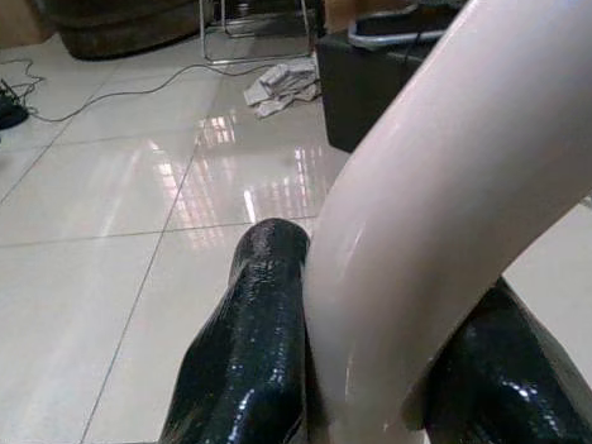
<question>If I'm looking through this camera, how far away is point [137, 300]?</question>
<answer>The camera is 985 millimetres from point [137, 300].</answer>
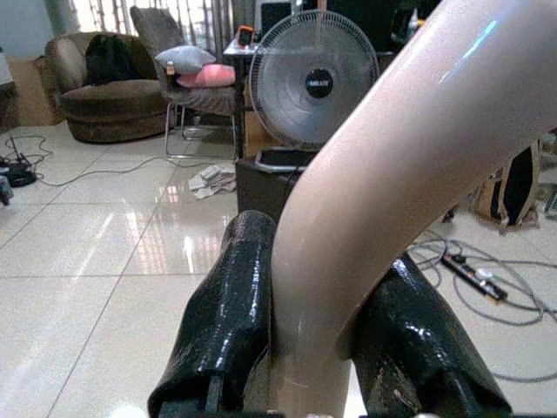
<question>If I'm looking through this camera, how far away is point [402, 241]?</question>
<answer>The camera is 61 millimetres from point [402, 241].</answer>
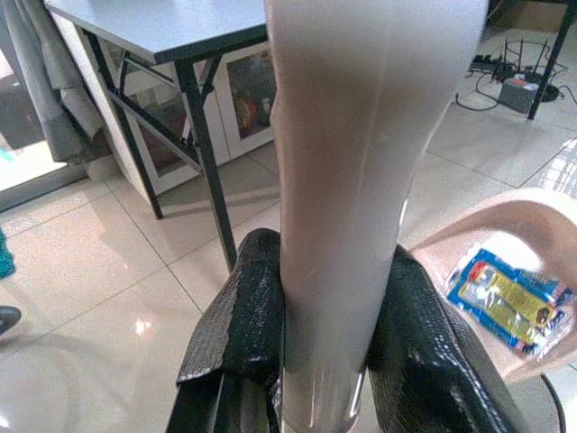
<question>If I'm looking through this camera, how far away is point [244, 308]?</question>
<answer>The camera is 61 millimetres from point [244, 308].</answer>
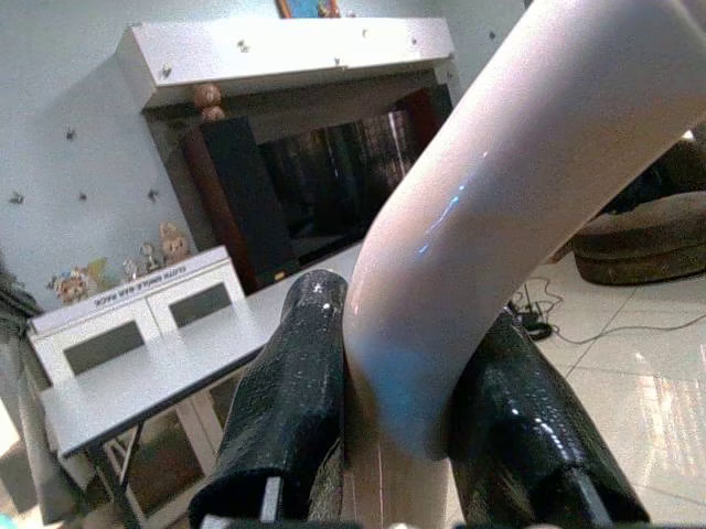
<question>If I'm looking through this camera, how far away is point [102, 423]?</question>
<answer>The camera is 887 millimetres from point [102, 423].</answer>
